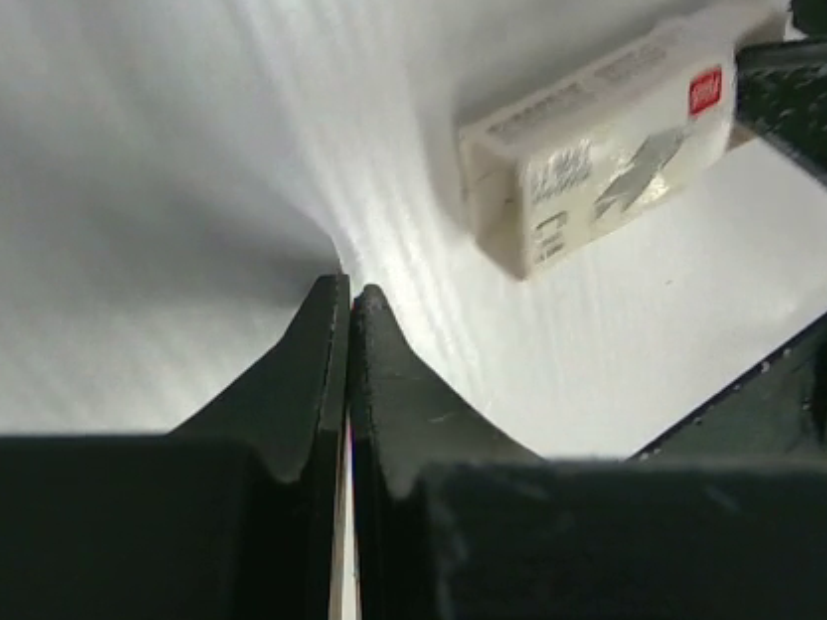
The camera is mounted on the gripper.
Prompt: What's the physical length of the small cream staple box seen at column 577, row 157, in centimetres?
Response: Best guess, 5.8 centimetres.

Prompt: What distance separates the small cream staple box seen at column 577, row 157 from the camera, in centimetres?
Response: Its depth is about 13.8 centimetres.

